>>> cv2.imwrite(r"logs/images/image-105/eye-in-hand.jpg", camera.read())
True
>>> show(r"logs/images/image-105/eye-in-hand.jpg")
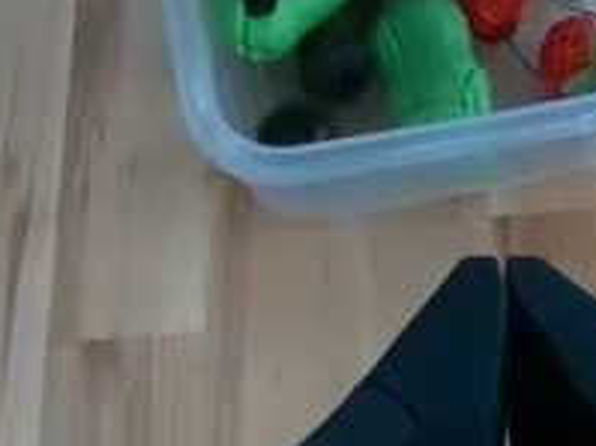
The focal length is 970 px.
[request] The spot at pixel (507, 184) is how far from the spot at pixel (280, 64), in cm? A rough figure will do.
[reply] 9
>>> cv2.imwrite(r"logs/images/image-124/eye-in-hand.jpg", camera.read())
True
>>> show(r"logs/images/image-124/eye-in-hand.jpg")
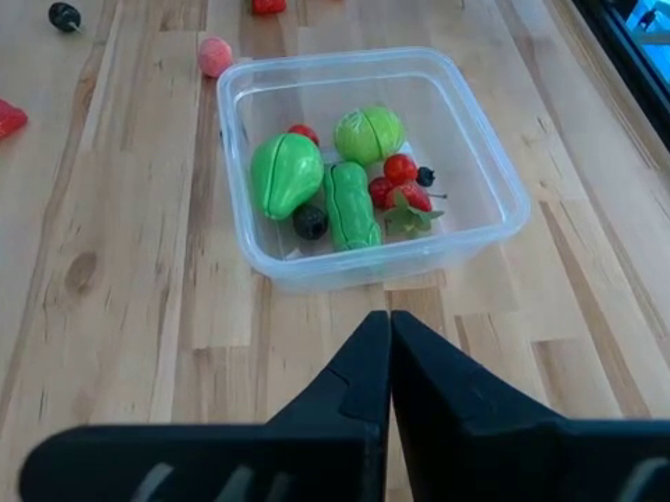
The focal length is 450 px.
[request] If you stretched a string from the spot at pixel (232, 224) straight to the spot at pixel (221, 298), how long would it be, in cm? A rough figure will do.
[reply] 6
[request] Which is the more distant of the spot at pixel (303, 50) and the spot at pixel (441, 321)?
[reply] spot at pixel (303, 50)
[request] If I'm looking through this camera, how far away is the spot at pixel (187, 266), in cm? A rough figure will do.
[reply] 31
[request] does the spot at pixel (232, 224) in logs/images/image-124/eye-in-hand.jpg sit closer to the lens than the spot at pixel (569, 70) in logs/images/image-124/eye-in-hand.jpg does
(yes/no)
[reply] Yes.
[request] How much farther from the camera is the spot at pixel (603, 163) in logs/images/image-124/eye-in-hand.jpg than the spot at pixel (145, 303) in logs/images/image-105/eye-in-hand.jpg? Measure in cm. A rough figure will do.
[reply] 9
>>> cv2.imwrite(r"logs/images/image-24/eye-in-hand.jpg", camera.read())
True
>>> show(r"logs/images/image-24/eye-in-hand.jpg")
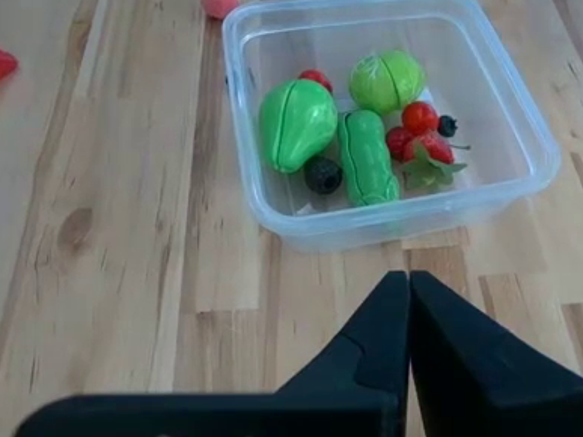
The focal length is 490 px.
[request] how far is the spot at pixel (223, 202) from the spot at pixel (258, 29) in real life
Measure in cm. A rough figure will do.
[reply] 11
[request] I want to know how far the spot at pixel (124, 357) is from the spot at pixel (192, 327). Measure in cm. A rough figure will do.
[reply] 4
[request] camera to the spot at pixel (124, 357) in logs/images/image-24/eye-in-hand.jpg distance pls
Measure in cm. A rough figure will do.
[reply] 28
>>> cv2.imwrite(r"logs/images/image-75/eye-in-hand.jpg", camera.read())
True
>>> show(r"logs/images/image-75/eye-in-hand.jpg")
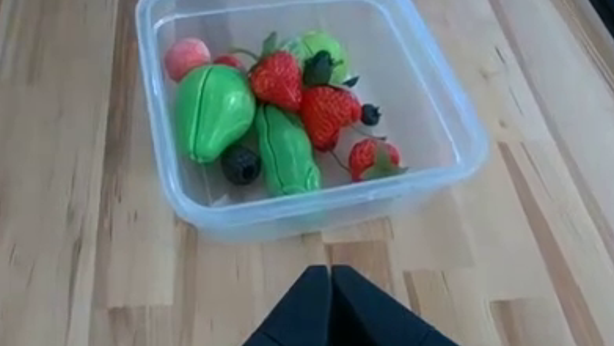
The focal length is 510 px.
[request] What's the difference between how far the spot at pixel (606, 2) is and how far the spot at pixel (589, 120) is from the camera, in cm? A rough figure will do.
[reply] 8
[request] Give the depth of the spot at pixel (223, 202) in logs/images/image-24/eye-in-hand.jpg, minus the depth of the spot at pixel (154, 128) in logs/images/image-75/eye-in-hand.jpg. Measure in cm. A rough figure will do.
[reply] 7
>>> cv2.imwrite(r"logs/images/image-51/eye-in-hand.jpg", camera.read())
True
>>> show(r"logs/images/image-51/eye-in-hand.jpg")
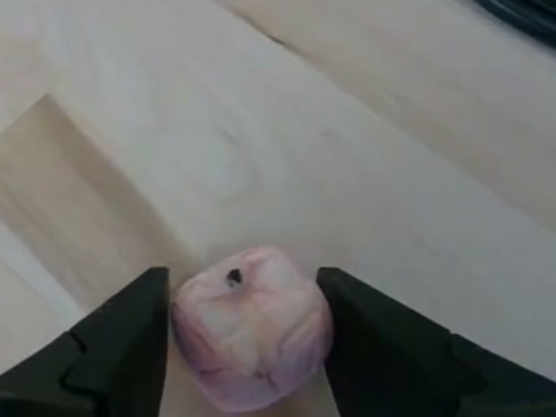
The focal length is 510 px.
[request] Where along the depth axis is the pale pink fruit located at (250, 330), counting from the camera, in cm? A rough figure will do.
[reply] 9
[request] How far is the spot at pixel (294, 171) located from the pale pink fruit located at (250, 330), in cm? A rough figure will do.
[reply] 5
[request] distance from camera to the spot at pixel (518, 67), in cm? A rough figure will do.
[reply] 14
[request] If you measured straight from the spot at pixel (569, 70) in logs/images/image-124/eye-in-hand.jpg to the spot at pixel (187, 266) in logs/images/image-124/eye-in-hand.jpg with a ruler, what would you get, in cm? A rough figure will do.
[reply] 41
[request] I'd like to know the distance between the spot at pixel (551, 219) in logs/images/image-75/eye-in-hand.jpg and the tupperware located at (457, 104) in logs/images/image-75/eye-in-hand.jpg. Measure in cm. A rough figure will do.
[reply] 11
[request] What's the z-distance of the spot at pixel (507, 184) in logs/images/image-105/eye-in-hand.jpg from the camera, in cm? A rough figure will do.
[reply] 30
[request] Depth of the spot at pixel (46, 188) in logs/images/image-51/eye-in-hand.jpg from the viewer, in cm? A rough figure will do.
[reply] 12
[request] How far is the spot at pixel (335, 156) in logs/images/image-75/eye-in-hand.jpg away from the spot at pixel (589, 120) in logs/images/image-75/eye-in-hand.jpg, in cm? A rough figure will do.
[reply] 20
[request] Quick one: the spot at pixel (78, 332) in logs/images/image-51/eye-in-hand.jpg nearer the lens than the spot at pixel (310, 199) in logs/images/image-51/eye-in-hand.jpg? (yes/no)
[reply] Yes.
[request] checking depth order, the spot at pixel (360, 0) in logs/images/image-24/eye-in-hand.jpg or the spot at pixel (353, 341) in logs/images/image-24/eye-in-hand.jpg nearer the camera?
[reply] spot at pixel (353, 341) in logs/images/image-24/eye-in-hand.jpg
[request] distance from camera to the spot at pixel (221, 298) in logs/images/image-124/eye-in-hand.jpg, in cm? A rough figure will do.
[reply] 30
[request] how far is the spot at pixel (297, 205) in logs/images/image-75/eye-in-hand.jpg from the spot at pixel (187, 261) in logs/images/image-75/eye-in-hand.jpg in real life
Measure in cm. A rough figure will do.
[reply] 8
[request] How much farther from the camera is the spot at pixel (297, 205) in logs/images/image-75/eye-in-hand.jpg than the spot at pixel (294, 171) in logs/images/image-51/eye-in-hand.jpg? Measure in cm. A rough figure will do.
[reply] 13
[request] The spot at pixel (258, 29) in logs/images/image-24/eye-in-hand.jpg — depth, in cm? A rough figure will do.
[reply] 32
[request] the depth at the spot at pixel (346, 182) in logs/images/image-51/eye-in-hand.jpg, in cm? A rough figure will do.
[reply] 13
